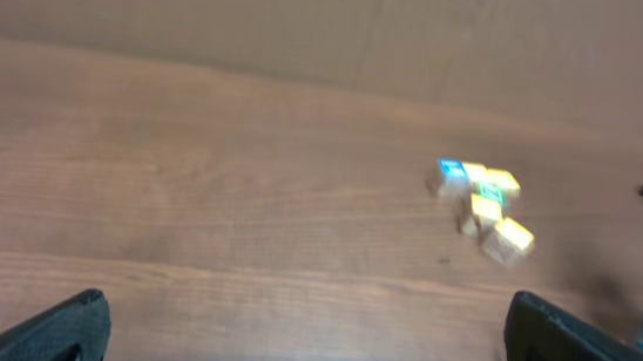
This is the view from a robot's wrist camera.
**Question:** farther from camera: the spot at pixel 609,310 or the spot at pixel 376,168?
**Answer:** spot at pixel 376,168

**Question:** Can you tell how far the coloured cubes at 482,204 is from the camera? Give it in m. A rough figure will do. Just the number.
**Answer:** 0.40

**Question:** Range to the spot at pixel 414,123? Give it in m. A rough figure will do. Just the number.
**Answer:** 0.57

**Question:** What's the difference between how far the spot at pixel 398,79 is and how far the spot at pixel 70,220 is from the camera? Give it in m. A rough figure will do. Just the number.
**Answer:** 0.32

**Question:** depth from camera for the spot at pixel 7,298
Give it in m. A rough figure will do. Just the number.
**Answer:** 0.25

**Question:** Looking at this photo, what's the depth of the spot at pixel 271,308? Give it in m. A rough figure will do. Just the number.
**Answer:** 0.29

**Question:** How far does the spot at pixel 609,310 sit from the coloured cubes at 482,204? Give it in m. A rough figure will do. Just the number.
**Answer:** 0.14

